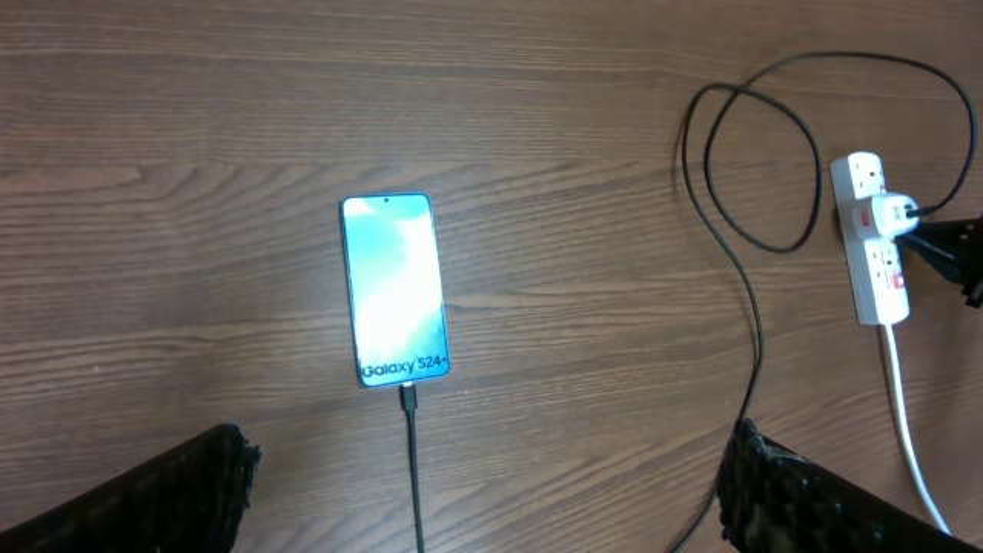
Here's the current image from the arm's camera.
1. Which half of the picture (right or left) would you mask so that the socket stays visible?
left
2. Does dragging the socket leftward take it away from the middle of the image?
no
